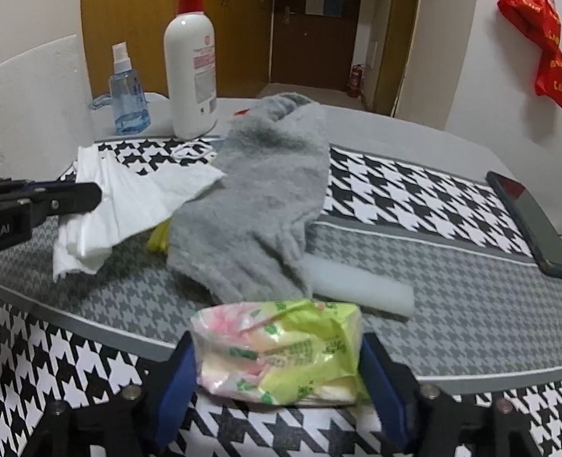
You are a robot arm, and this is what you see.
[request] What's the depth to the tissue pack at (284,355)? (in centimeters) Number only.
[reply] 9.9
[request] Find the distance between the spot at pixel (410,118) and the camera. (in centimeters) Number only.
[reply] 148.3
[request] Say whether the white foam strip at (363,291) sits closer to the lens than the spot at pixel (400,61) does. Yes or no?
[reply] yes
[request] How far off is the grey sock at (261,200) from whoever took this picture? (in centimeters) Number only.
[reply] 15.5
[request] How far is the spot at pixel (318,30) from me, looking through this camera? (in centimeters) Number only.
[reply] 285.5
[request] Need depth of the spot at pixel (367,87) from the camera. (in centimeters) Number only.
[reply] 276.6
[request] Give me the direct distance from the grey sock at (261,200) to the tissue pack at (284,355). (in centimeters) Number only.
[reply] 8.6
